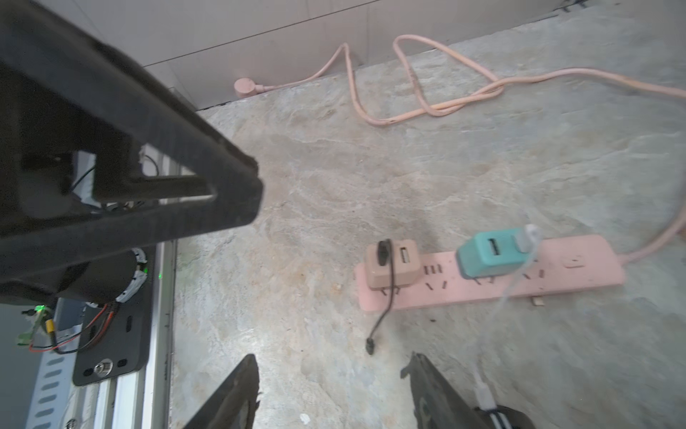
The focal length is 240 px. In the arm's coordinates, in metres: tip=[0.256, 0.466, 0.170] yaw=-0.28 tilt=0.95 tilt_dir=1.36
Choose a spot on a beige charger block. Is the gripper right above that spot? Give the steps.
Beige charger block: at (406, 254)
Where the gripper would land: (349, 364)
Offset right in the picture ~ 0.050 m
Offset up in the picture ~ 0.073 m
Picture right, in the arm's axes = (cos(yaw), sin(yaw)) = (cos(-0.28), sin(-0.28)) = (0.961, -0.276)
Picture up, in the arm's axes = (-sin(yaw), cos(yaw)) = (0.276, 0.961)
Move = offset right * picture right + offset up * picture up = 0.050 * (0.961, -0.276) + 0.073 * (0.276, 0.961) = (0.068, 0.056) m
Goal = tip + move = (0.256, 0.466) + (0.068, 0.056) = (0.324, 0.522) m
Distance to move = sqrt(0.068**2 + 0.056**2) = 0.088 m
Lined up (within 0.02 m)? 0.088 >= 0.02, so no
